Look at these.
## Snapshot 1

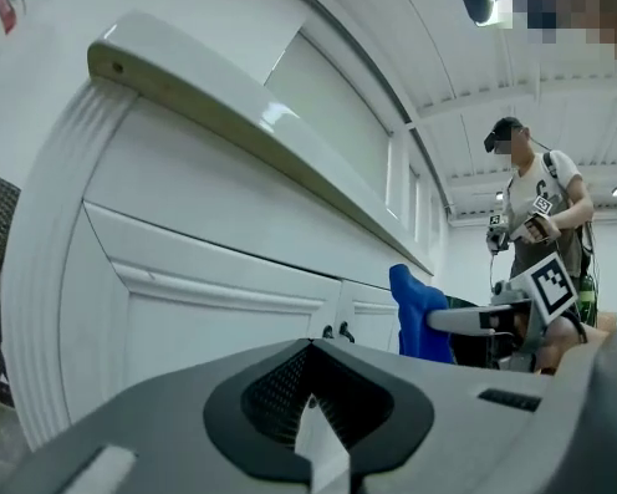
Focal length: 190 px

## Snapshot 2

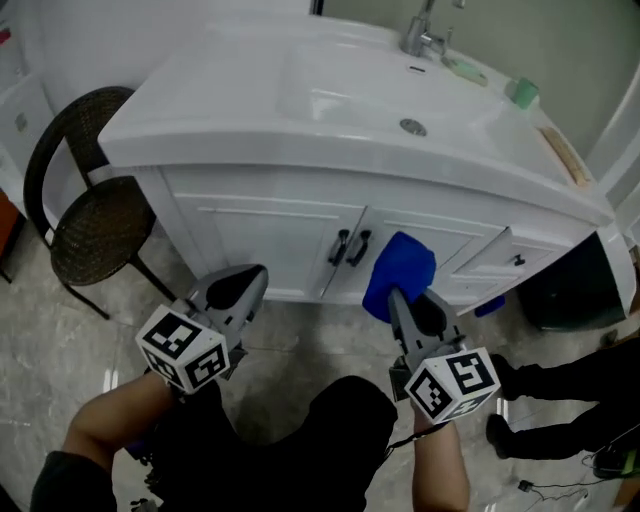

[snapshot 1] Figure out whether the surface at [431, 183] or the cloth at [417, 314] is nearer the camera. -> The cloth at [417, 314].
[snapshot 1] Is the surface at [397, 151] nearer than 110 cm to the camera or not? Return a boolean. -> False
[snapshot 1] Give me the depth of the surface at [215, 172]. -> Approximately 14.5 cm.
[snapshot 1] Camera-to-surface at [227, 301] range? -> Approximately 15.5 cm.
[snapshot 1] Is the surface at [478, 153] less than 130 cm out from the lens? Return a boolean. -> False
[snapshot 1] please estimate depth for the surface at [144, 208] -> Approximately 10.9 cm.
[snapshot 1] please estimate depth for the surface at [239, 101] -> Approximately 12.2 cm.
